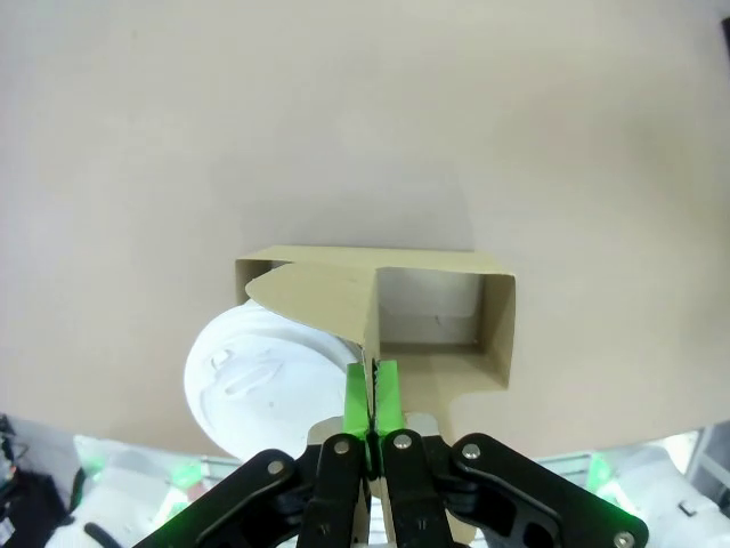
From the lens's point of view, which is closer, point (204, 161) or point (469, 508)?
point (469, 508)

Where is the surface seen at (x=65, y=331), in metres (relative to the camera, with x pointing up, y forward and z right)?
(-0.056, 0.363, -0.324)

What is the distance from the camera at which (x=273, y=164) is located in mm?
341

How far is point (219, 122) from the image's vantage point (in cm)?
33.4

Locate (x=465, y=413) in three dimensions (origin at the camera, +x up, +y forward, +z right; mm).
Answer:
(-130, 380, 98)

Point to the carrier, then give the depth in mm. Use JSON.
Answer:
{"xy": [439, 308], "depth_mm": 363}

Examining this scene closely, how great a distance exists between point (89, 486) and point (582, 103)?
2.626 feet

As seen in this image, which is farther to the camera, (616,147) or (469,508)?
(616,147)

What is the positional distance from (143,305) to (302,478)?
0.33 metres

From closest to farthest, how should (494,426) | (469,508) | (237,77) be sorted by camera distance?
(469,508) < (237,77) < (494,426)

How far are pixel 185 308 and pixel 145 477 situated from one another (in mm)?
343

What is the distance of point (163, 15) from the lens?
0.31 metres

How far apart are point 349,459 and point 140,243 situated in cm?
33.5

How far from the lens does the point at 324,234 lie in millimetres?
351

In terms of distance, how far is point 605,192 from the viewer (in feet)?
1.14

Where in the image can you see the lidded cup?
(268,371)

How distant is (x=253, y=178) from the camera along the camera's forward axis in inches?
13.51

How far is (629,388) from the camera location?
38.0 cm

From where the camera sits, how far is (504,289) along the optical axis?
1.075 ft
